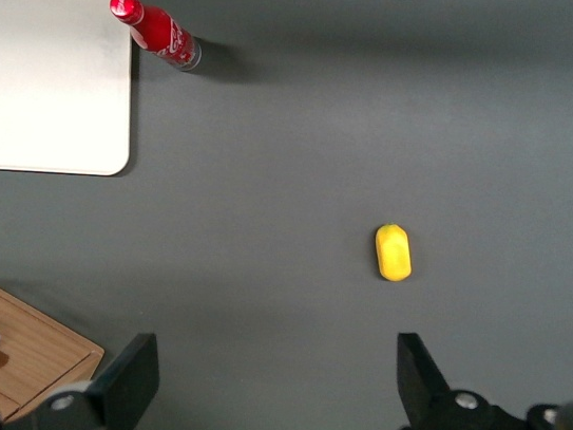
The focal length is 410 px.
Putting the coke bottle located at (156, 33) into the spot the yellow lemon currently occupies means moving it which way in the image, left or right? Right
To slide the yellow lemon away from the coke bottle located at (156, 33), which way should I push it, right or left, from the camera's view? Right
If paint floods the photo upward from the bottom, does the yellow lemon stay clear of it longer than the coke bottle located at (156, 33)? No
